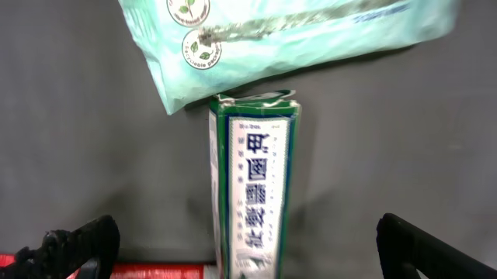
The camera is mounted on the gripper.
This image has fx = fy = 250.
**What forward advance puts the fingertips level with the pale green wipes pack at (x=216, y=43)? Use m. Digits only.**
0.03

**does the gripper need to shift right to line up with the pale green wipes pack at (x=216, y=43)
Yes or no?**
No

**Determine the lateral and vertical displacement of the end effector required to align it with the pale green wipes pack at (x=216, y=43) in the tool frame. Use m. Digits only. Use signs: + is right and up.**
-0.01, 0.06

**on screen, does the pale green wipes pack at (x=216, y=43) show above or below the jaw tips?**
Above

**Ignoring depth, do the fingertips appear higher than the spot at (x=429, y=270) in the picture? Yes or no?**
Yes

